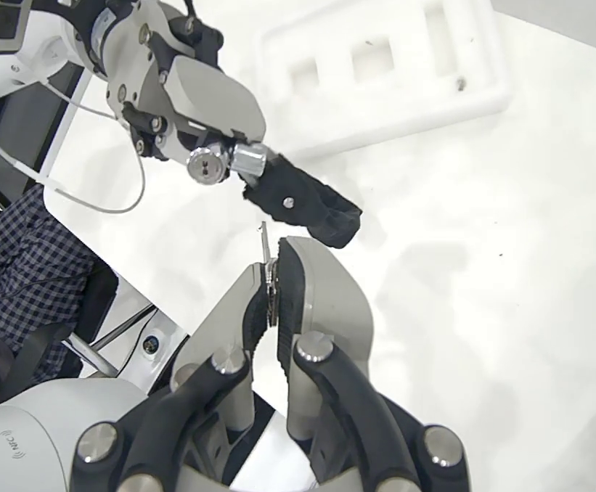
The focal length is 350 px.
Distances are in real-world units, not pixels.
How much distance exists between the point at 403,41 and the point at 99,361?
0.94 m

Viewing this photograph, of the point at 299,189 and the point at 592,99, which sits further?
the point at 592,99

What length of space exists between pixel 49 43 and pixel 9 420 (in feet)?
1.30

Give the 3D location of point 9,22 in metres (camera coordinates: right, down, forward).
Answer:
(-0.144, -0.112, 0.162)

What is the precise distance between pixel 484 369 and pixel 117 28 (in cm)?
49.2

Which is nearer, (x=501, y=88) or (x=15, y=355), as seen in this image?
(x=501, y=88)

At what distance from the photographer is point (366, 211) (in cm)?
47.9

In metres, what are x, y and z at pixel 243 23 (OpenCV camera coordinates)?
(-0.089, -0.358, 0.558)

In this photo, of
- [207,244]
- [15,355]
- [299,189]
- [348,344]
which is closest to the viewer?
[348,344]

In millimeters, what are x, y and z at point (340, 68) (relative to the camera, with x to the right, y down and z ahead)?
(55, -238, 471)

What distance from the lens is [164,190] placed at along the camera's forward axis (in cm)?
58.6

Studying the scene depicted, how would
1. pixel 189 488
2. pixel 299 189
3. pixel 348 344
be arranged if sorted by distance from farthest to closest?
pixel 299 189, pixel 348 344, pixel 189 488

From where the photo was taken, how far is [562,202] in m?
0.40

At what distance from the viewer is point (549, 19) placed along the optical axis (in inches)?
38.06

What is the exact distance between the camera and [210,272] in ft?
1.79

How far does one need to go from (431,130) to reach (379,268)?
192 millimetres

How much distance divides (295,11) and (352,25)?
0.271 ft

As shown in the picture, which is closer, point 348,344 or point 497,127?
point 348,344

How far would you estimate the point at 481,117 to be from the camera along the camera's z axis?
1.434ft

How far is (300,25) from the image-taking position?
1.593ft

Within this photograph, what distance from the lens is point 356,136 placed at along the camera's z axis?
457mm

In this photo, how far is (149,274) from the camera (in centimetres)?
58.2
